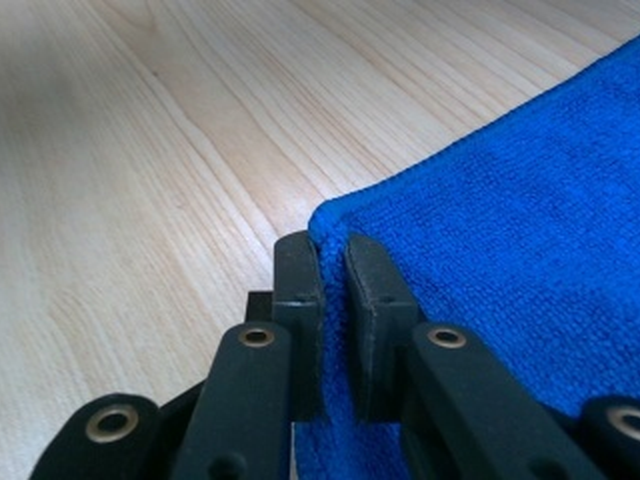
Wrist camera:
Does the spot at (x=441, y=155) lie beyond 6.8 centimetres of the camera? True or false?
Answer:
true
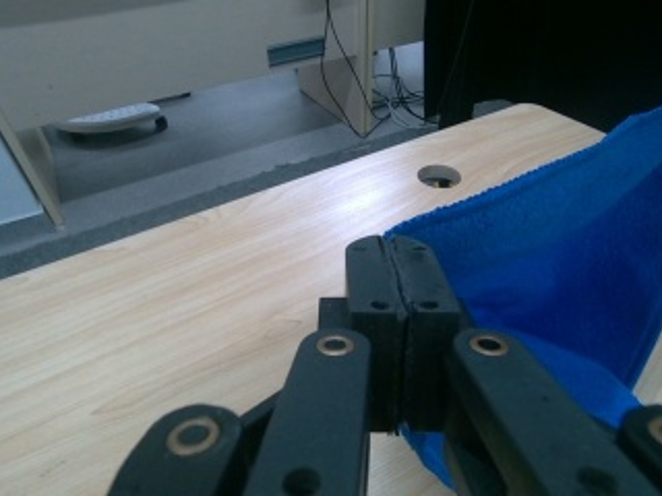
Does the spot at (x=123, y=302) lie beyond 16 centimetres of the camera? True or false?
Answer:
true
